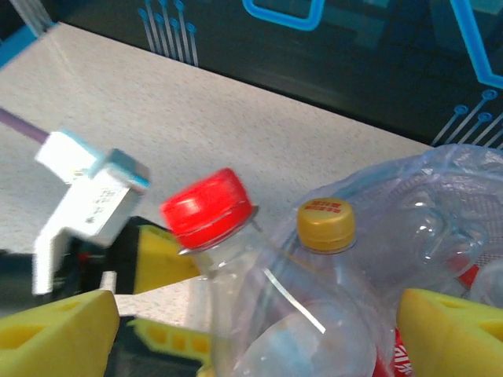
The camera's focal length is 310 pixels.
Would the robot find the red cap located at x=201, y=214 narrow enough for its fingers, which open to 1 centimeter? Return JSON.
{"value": false}
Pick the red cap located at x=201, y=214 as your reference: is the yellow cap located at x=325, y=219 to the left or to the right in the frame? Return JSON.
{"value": "right"}
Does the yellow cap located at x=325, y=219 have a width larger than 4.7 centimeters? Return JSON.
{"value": false}
